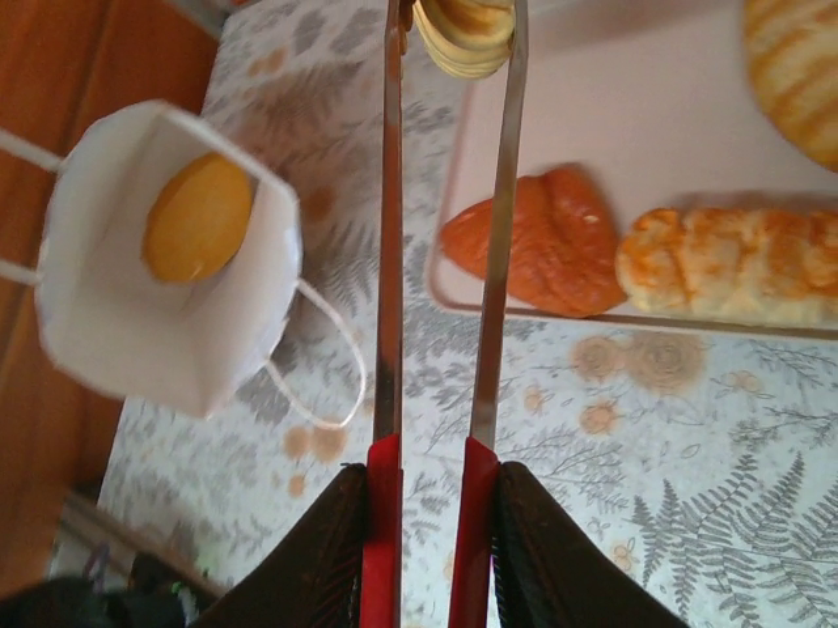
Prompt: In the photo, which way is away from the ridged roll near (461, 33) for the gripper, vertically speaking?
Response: down

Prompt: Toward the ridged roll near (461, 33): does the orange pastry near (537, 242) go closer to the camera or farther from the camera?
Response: closer

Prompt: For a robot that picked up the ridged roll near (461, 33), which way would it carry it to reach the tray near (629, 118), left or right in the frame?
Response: right

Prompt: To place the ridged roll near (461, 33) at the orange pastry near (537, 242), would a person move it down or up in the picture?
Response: down

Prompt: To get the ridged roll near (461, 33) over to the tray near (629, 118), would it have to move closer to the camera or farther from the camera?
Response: farther

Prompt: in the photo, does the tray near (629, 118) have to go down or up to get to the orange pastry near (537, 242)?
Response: down

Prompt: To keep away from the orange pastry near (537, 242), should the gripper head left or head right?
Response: left

